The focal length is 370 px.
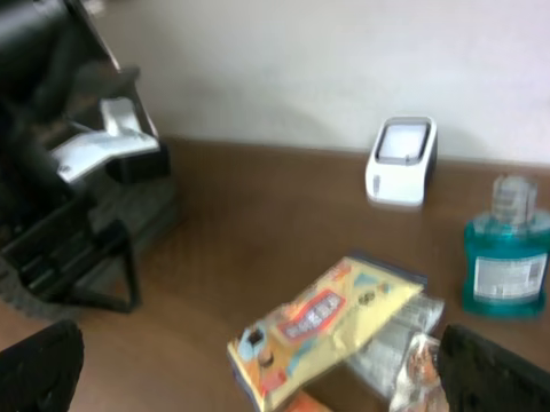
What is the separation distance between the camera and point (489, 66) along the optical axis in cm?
52.9

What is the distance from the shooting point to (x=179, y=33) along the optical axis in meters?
0.808

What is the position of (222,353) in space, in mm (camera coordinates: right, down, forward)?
(-68, 191, 480)

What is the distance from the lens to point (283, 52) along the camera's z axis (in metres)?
0.695

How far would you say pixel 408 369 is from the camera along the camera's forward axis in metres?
0.370

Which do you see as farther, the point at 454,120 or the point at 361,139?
the point at 361,139

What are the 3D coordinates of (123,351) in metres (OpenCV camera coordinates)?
(-0.220, 0.211, 0.526)

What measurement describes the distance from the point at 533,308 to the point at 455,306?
0.074m

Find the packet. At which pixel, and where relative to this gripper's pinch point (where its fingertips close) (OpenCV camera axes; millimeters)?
(325, 321), offset (62, 96, 331)

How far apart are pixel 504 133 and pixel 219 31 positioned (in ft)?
1.800

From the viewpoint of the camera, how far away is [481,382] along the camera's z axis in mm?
79

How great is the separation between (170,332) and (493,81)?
586mm

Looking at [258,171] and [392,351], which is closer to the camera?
[392,351]

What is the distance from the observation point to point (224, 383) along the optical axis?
44.6cm

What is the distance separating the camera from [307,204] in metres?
0.663

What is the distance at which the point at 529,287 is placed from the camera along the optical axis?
37.6 centimetres

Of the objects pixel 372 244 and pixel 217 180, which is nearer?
pixel 372 244

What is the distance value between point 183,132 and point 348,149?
0.508m
